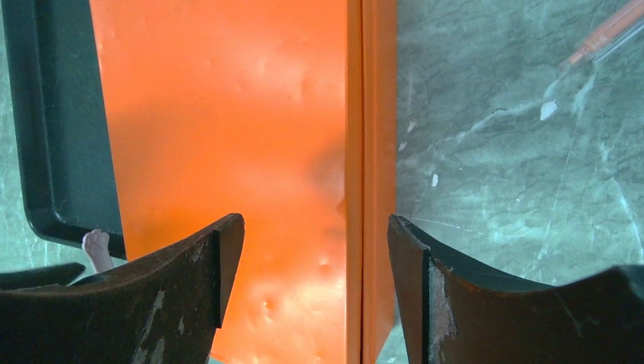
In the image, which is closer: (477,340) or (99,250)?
(477,340)

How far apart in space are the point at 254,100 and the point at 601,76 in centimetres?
19.2

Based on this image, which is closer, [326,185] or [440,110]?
[326,185]

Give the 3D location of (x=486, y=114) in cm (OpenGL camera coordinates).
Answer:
(9.8, 4.1, -20.2)

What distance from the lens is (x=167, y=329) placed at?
82 mm

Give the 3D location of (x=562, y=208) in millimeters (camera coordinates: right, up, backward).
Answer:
(137, -17, -191)

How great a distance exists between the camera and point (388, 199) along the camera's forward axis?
21.3 cm

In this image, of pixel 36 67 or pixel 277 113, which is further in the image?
pixel 36 67

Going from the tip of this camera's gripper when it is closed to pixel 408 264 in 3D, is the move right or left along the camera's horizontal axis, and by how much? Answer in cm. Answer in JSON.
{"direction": "right", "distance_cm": 3.3}

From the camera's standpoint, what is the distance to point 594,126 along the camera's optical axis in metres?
0.181

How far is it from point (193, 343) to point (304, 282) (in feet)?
0.311

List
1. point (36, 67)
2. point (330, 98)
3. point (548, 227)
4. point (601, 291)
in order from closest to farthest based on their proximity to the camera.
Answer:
point (601, 291)
point (330, 98)
point (548, 227)
point (36, 67)

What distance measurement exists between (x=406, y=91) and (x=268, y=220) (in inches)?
4.88

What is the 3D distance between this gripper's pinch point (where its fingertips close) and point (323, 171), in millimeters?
37

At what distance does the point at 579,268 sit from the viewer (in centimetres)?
19.0

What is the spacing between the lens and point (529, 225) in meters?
0.199

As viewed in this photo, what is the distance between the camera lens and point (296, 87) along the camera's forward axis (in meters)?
0.178

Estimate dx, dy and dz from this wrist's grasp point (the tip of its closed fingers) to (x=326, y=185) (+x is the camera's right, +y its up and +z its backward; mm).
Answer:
(5, 16, -28)

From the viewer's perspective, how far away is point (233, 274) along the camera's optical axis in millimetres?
143

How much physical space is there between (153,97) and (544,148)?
0.826ft

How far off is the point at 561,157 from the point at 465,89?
2.66 inches

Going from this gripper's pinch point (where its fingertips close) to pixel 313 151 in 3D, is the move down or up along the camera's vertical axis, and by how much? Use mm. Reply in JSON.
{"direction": "up", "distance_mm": 34}

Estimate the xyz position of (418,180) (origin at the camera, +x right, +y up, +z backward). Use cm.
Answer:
(6.2, 0.0, -22.4)

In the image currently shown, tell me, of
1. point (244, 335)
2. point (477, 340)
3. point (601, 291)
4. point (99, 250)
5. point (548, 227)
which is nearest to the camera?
point (601, 291)

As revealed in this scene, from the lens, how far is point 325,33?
0.167m

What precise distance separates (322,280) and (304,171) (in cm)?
6.2

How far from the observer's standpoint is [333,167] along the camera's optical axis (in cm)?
17.4
